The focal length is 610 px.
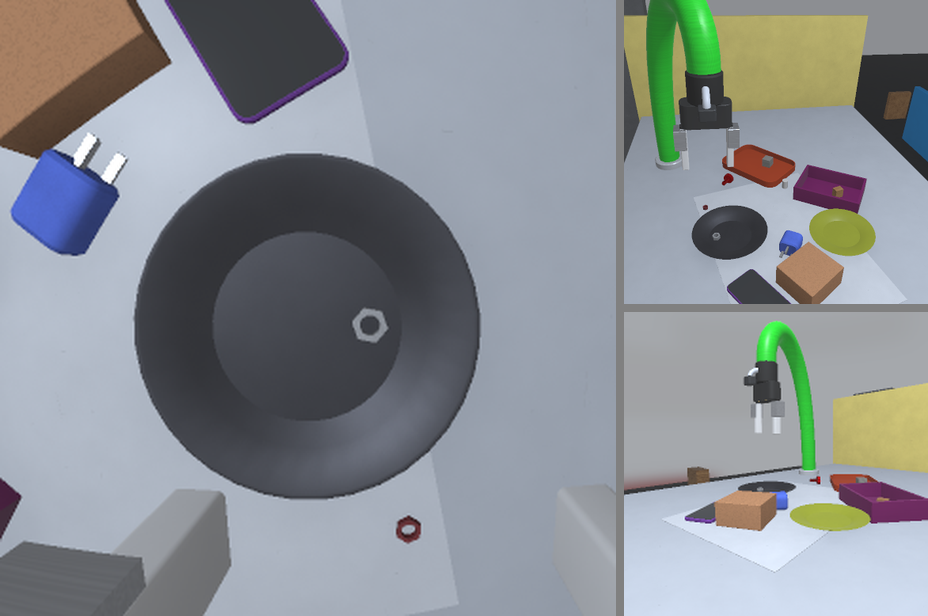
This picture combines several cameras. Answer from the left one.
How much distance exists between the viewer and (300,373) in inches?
12.62

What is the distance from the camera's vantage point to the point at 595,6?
0.298 m

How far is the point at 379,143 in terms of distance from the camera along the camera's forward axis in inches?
12.38

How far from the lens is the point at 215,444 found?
313 millimetres

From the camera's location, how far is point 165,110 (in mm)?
323

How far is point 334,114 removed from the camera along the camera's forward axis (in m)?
0.315

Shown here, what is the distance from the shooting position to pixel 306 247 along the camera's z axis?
1.038ft

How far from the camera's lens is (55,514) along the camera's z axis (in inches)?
13.53

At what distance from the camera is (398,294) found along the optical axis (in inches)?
12.31
